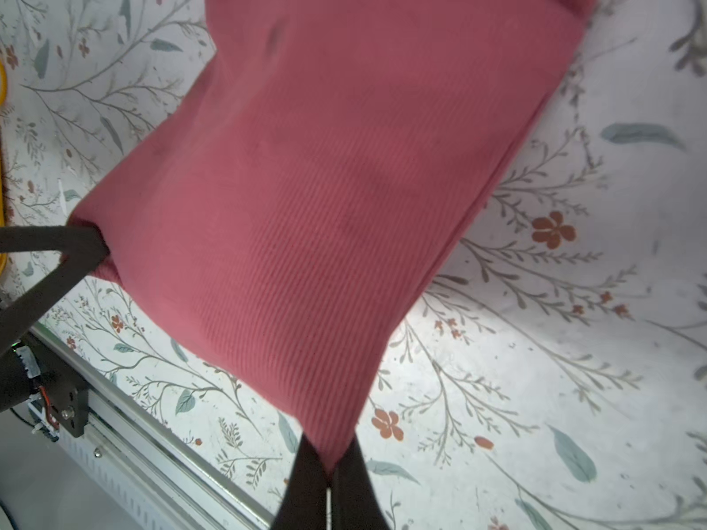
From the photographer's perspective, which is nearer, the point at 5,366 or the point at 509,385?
the point at 509,385

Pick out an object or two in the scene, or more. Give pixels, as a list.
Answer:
- ribbed cloth (322,206)

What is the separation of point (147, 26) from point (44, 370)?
0.35m

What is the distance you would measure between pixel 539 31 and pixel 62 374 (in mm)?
450

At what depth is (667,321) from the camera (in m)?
0.12

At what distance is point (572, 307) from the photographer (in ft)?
0.43

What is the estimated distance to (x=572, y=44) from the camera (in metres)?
0.11

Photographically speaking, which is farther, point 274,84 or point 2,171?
point 2,171

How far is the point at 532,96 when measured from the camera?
118 millimetres

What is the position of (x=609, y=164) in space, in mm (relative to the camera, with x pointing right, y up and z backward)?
(94, 35, -117)

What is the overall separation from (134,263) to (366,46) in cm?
12.8

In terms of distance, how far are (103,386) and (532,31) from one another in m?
0.41

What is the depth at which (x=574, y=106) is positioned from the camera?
11.6 cm

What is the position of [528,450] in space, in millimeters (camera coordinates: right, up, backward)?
(81, -81, -148)

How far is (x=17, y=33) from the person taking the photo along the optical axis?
22.7 centimetres

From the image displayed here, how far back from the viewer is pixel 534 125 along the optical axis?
0.12m

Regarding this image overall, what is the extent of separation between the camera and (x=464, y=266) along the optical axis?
0.462 feet

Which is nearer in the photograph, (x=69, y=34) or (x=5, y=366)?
(x=69, y=34)
